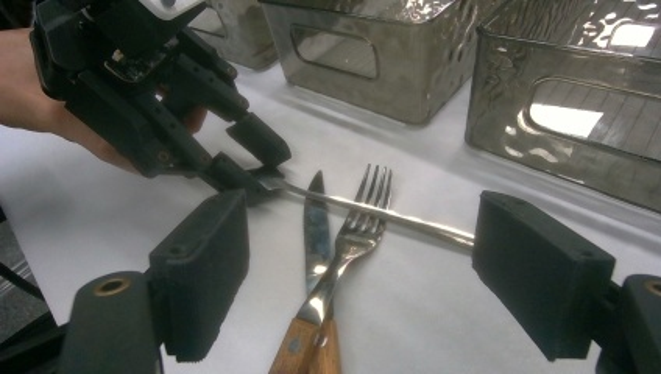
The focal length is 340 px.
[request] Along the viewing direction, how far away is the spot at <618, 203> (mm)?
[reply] 179 mm
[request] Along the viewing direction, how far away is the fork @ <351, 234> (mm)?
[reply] 195 mm
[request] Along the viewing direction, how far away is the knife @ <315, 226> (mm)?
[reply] 202 mm
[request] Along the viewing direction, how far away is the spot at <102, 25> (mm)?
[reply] 141 mm
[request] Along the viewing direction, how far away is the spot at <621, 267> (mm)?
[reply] 157 mm
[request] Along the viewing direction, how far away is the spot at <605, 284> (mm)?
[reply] 64 mm
